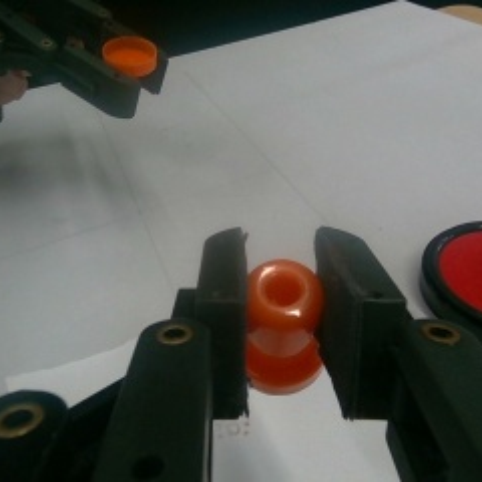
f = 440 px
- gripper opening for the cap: 2.7 cm.
